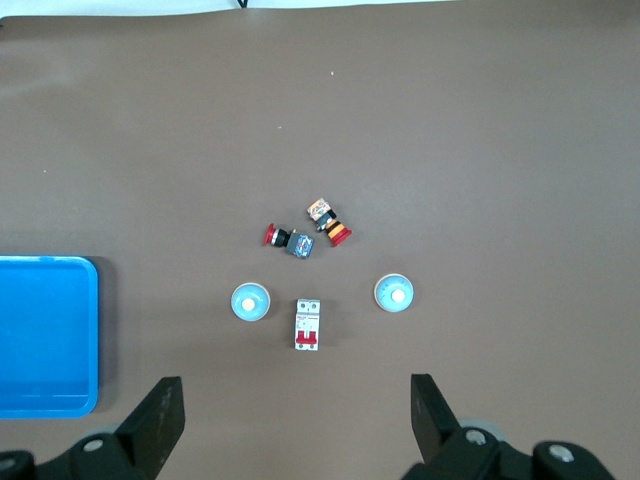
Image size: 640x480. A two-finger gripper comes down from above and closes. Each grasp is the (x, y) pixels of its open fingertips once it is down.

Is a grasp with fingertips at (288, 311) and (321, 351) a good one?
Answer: Yes

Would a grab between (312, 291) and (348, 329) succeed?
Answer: No

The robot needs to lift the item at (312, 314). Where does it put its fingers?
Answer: [[290, 322], [324, 324]]

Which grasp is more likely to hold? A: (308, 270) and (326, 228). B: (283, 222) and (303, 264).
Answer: B

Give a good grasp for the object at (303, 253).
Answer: [[284, 255], [296, 225]]

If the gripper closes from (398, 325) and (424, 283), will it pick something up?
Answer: No

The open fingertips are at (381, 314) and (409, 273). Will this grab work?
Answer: Yes

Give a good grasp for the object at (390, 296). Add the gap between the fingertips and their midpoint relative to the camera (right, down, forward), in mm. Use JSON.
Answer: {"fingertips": [[377, 311], [406, 271]], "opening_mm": 81, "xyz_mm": [116, 83, 643]}

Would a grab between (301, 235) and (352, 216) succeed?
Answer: No

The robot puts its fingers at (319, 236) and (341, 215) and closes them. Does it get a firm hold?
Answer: Yes

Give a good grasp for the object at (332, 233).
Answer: [[315, 233], [341, 211]]

